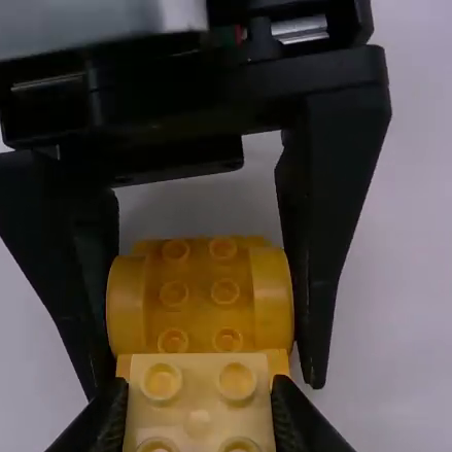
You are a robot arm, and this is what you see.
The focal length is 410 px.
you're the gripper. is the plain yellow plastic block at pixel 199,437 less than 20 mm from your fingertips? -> yes
